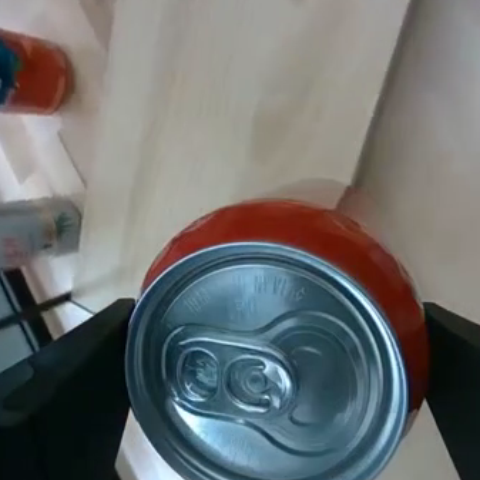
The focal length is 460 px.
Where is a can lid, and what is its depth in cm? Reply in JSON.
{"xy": [267, 381], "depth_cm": 8.5}
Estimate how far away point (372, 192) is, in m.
0.309
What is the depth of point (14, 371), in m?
0.070
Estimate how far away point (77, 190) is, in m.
0.426
